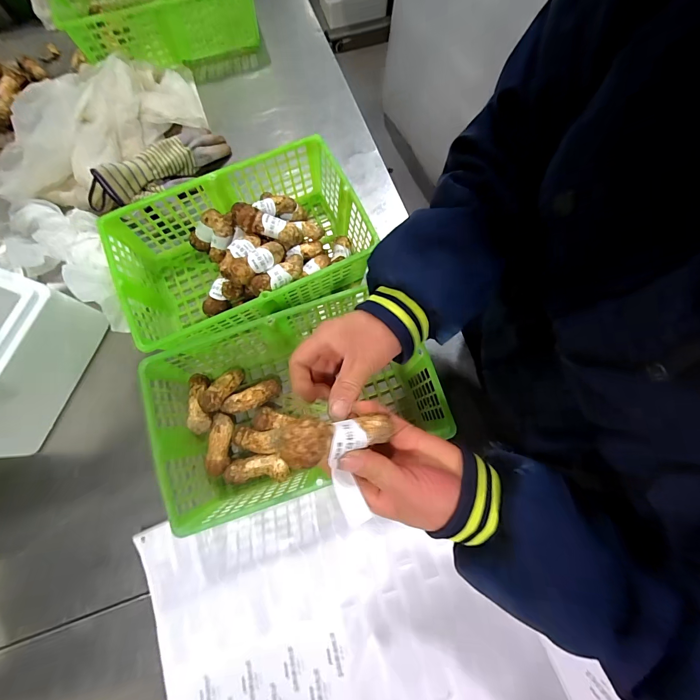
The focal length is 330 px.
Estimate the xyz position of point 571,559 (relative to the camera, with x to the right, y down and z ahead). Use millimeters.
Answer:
(135, 128, 205)

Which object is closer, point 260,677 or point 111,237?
point 260,677

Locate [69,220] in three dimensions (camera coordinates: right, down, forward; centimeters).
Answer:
(-43.8, -20.2, 52.2)

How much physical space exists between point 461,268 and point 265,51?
0.684 m

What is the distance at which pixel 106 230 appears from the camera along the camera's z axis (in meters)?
0.464

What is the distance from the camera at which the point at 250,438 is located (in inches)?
17.95

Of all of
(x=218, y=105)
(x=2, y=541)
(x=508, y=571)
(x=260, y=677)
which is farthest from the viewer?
(x=218, y=105)

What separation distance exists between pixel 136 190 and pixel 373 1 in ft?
5.211

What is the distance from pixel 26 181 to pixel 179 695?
758 mm

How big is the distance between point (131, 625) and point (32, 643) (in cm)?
13.3

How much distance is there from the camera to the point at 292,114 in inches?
24.78

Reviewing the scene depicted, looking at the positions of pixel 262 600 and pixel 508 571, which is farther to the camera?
pixel 262 600

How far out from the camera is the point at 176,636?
0.431 metres

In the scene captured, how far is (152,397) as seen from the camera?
40.9 centimetres

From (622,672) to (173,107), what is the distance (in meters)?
0.875

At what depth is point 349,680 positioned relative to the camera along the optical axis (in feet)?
1.280

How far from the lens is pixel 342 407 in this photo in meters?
0.266

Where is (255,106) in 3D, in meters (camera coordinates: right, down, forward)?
(-0.181, -0.469, 0.643)

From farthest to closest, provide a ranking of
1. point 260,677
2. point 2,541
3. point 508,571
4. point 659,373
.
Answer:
point 2,541, point 260,677, point 508,571, point 659,373

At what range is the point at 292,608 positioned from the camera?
0.431 m

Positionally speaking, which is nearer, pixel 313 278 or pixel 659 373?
pixel 659 373

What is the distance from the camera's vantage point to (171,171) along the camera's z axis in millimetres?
566

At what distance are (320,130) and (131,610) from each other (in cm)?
80.5
